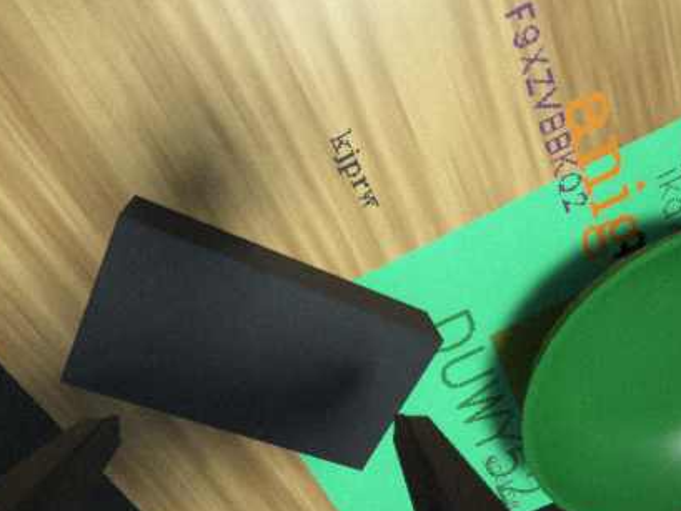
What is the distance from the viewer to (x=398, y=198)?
0.538 ft

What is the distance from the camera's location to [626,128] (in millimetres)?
165

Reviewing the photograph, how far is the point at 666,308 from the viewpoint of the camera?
18.9 centimetres

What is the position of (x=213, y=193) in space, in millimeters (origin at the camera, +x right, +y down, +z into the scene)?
(-38, -18, 156)

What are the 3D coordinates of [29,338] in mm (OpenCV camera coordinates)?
(-101, 27, 166)

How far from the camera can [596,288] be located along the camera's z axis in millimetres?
153

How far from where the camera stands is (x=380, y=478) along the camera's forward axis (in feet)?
0.683

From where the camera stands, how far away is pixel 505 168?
0.165 m

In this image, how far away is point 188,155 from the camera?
15.0cm

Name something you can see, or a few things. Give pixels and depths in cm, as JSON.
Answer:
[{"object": "box", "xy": [247, 338], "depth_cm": 15.3}]

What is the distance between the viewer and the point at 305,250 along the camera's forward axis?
6.55 inches
